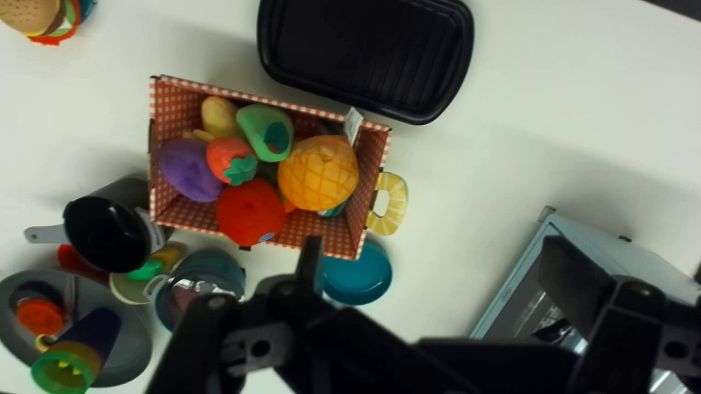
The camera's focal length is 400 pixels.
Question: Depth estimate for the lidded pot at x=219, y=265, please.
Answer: Around 588 mm.

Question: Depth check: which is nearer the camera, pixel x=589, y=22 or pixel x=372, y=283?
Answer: Pixel x=589, y=22.

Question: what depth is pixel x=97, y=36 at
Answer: Around 502 mm.

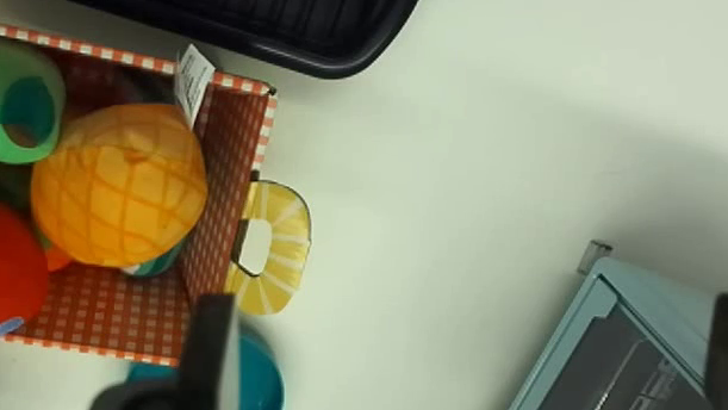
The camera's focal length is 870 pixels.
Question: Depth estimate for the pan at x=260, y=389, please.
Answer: Around 635 mm.

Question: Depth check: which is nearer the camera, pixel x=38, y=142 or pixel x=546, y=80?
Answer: Pixel x=38, y=142.

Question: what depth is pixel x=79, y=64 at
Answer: Around 523 mm.

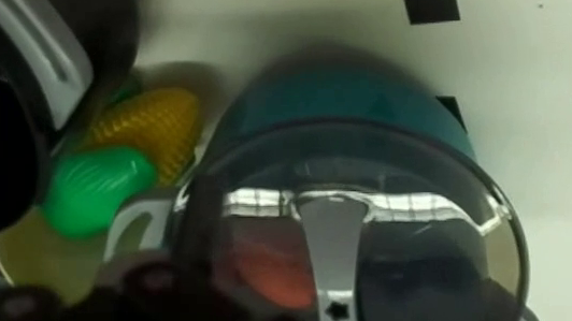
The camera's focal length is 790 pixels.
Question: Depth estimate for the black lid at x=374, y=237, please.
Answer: Around 239 mm.

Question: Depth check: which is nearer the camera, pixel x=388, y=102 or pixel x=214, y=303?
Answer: Pixel x=214, y=303.

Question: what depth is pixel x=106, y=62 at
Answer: Around 250 mm.

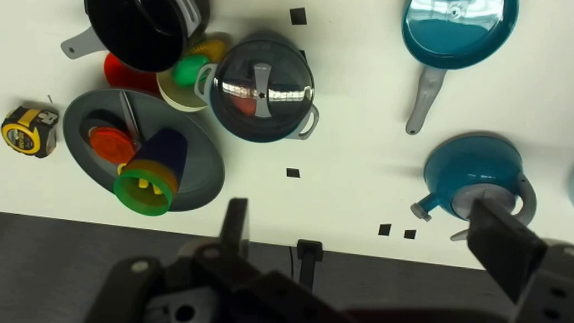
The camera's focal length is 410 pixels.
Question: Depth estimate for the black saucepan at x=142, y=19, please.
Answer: Around 501 mm.

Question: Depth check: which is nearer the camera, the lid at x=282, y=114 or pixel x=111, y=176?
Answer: The lid at x=282, y=114.

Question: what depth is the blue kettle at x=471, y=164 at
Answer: Around 533 mm.

